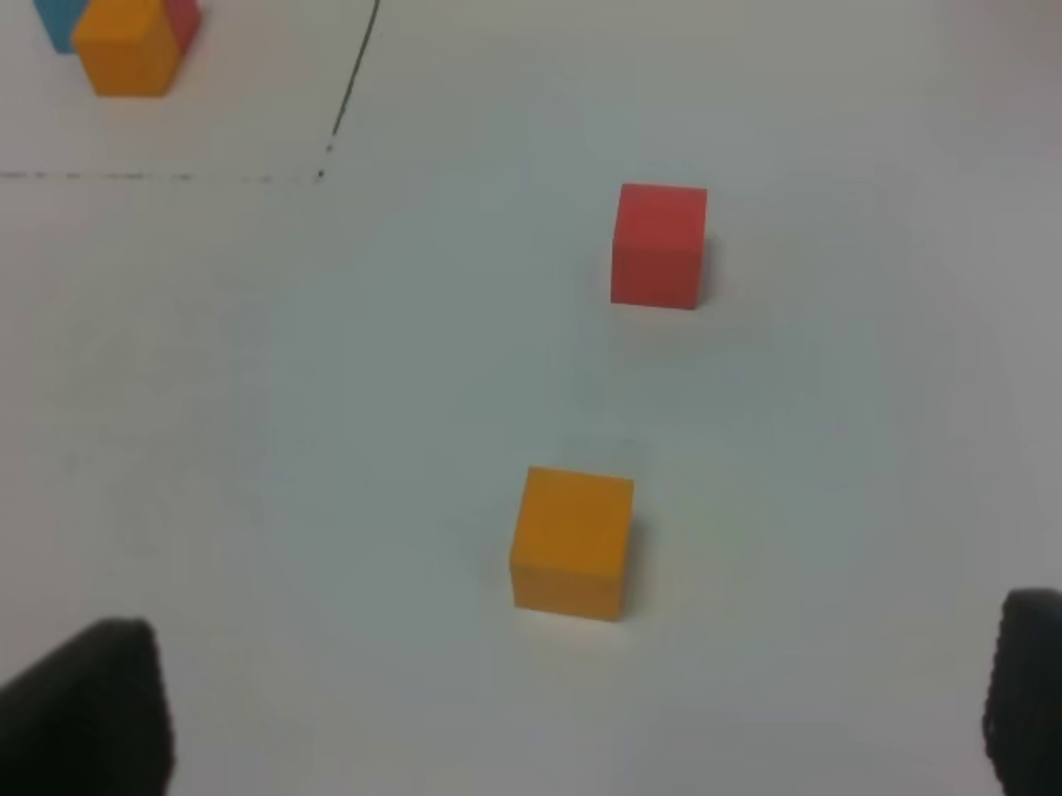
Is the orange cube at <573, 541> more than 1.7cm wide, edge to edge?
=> Yes
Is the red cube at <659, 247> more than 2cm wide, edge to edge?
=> Yes
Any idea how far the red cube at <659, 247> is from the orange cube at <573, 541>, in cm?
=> Around 15.3cm
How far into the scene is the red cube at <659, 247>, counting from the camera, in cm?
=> Around 44.6cm
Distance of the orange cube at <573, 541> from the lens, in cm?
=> Around 35.6cm
